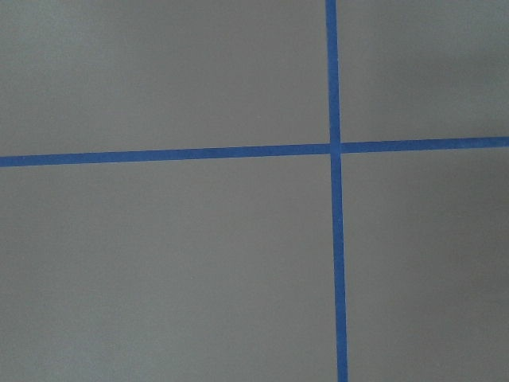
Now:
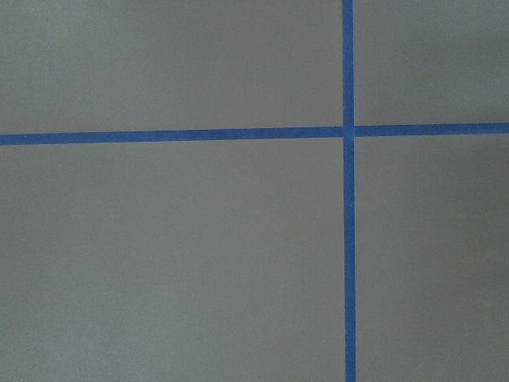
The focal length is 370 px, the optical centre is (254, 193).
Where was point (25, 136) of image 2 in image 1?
[25, 158]
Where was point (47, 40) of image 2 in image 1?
[44, 65]
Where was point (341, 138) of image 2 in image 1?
[328, 155]
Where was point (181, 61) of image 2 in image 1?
[173, 83]
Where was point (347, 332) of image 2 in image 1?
[338, 342]
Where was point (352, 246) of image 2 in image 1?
[341, 259]
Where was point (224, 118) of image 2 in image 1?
[215, 138]
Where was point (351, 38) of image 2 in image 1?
[336, 58]
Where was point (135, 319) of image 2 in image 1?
[132, 333]
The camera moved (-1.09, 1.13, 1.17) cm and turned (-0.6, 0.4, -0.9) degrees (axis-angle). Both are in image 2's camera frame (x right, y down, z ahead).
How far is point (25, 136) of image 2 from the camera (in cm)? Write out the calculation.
Match in image 1: (25, 158)
Lens distortion: small
Corrected for the turn = (25, 158) rotated by (0.6, -0.4, 0.9) degrees = (22, 150)
Shift in y = 150 - 136 = 14 px
Pixels from centre = 150 - 193 = -43 px
Depth = (focal length * move down - pixels from centre * move ahead) / shift = (370 * 1.13 - (-43) * 1.17) / 14 = (418.1 - (-50.31)) / 14 = 468.41 / 14 = 33.5 cm
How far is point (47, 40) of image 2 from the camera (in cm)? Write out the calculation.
Match in image 1: (44, 65)
Lens distortion: small
Corrected for the turn = (44, 65) rotated by (0.6, -0.4, 0.9) degrees = (42, 57)
Shift in y = 57 - 40 = 17 px
Pixels from centre = 57 - 193 = -136 px
Depth = (focal length * move down - pixels from centre * move ahead) / shift = (370 * 1.13 - (-136) * 1.17) / 17 = (418.1 - (-159.12)) / 17 = 577.22 / 17 = 34.0 cm
